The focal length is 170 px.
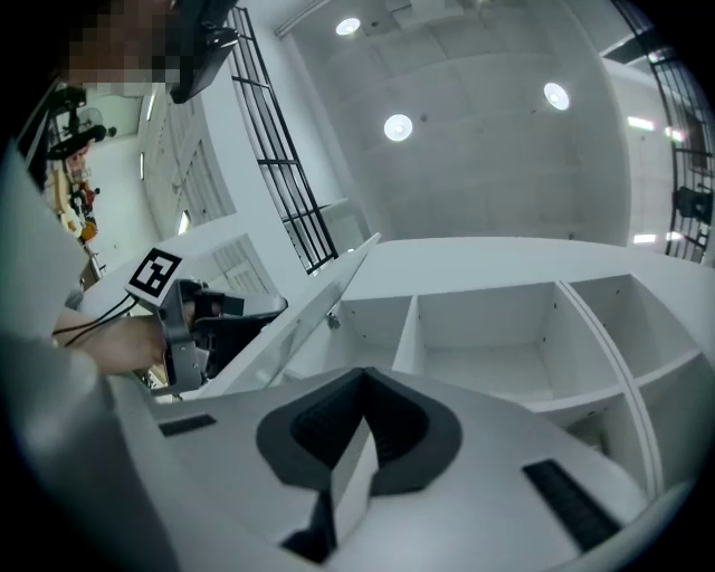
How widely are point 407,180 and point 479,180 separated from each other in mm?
1799

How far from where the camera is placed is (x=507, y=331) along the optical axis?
16.23 inches

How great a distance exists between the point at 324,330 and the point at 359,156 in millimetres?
4574

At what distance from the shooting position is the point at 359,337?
26.90 inches

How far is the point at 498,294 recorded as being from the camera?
37.7cm

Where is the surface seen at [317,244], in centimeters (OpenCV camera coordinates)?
(-68.4, -62.2, 249.3)

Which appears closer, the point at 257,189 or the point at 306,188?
the point at 257,189

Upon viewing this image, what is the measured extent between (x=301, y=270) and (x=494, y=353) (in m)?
1.86

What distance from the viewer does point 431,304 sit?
47.5 centimetres

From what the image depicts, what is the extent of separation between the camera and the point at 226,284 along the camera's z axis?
2196 mm

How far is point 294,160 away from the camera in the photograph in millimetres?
2087

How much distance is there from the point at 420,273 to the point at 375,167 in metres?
4.11

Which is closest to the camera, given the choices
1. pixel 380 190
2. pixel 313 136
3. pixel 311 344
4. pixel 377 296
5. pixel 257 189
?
pixel 311 344

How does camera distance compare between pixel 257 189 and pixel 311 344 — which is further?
pixel 257 189

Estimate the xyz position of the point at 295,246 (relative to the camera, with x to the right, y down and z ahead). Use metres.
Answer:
(-0.900, -0.516, 2.146)

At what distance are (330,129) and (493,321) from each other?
4271mm

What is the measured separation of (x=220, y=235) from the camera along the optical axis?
1136 millimetres

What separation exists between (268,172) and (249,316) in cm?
242.6

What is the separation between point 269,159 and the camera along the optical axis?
1730mm

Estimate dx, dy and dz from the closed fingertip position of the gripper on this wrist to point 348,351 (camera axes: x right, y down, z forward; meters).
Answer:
(-0.049, 0.201, 0.511)

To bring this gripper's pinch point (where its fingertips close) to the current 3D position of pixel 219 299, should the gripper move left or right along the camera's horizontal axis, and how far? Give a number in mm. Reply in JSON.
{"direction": "left", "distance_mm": 153}

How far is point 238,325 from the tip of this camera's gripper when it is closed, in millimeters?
152

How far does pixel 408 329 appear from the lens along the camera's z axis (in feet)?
1.22

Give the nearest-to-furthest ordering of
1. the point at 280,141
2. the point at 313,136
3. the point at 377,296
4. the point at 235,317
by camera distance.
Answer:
the point at 235,317 < the point at 377,296 < the point at 280,141 < the point at 313,136

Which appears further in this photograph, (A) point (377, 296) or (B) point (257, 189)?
(B) point (257, 189)

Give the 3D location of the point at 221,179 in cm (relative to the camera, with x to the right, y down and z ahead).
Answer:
(-131.8, -98.9, 115.1)

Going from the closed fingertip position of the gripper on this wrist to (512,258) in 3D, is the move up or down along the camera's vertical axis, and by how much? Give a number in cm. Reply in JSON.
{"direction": "up", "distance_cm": 22.4}
